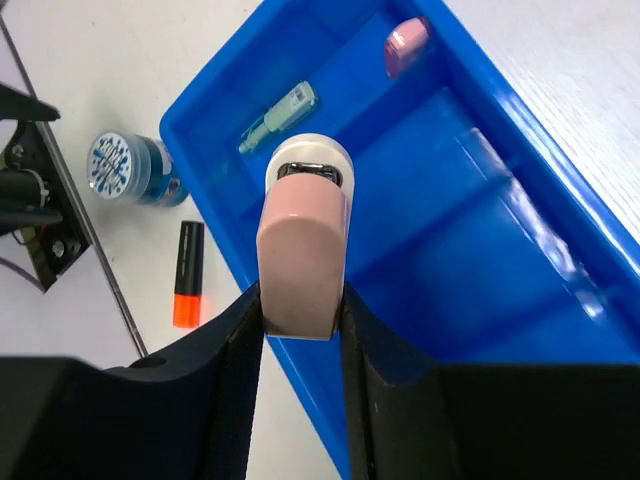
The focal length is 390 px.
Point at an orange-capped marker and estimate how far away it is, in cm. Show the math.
Location: (187, 290)
Edge pixels: (185, 327), (192, 221)
Size in pixels = √((192 - 185)² + (327 - 221)²) = 106 px
Actual size ≈ 10.5 cm
Distance from the camera = focal length · actual size / size in pixels = 390 · 10.5 / 106 = 38.6 cm
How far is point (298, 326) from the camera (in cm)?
13.0
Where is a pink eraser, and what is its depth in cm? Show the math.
Location: (405, 44)
Edge pixels: (385, 65), (427, 23)
Size in pixels = √((427 - 385)² + (65 - 23)²) = 59 px
Actual size ≈ 3.1 cm
Distance from the camera = focal length · actual size / size in pixels = 390 · 3.1 / 59 = 20.5 cm
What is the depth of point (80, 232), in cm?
46.6
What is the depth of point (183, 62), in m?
0.392
